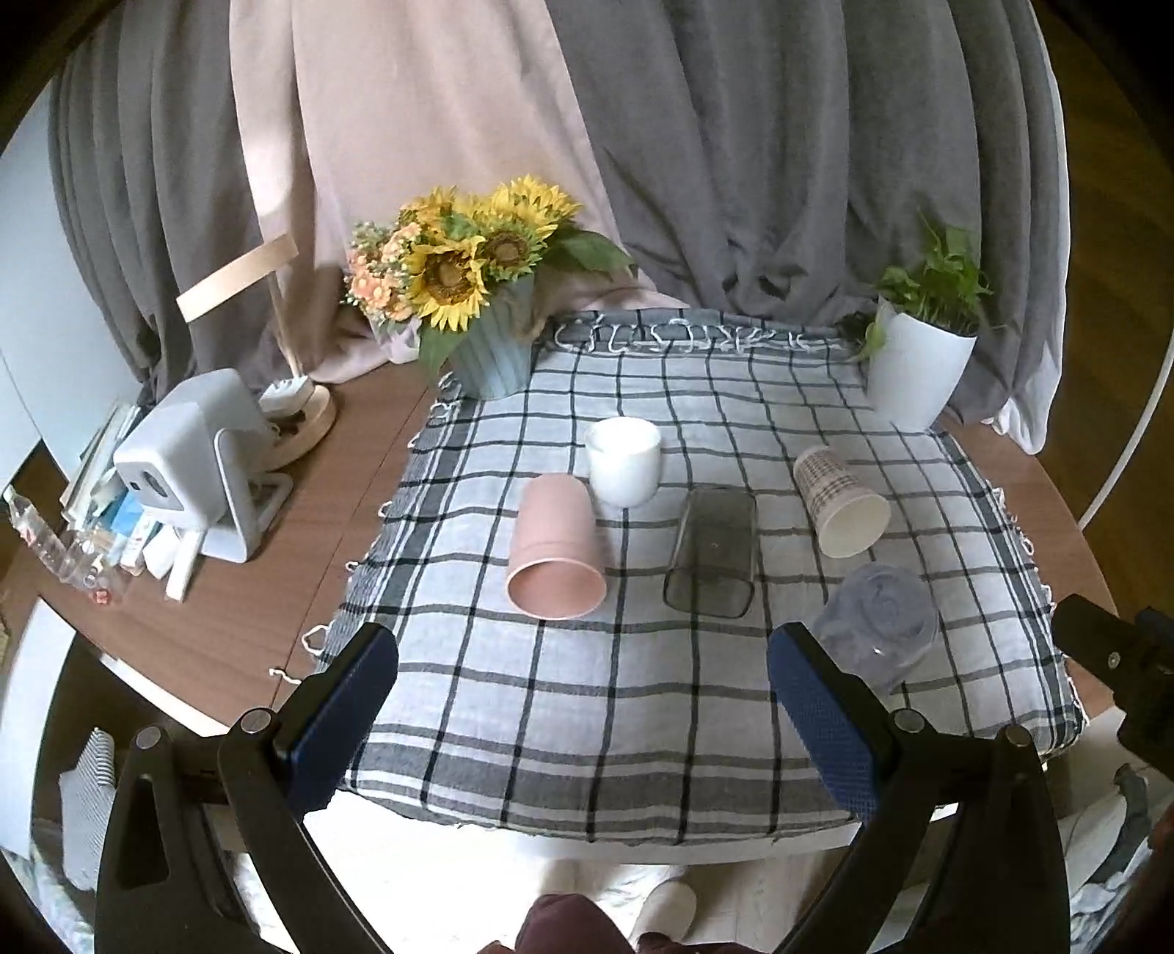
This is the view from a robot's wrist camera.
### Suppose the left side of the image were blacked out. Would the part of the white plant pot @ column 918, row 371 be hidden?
no

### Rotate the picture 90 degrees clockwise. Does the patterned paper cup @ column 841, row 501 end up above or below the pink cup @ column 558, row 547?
below

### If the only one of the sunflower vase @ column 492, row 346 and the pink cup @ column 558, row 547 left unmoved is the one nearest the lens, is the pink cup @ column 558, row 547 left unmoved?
yes

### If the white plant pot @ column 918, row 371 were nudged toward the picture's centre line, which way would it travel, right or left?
left

